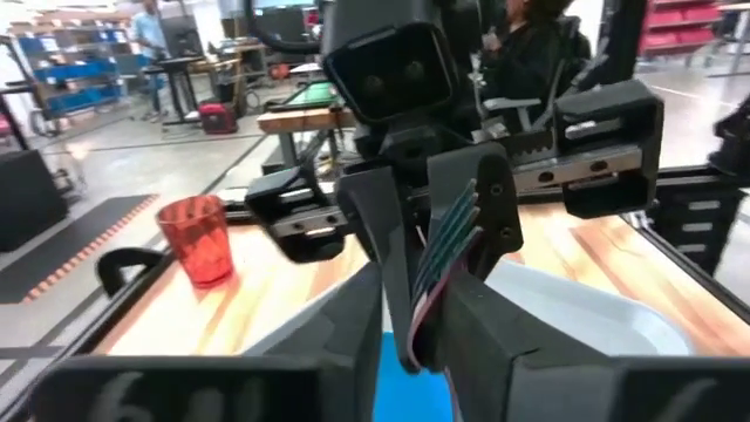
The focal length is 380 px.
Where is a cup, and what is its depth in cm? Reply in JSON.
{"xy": [191, 218], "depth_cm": 50.9}
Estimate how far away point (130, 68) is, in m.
5.040
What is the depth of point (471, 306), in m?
0.077
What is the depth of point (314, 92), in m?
2.046
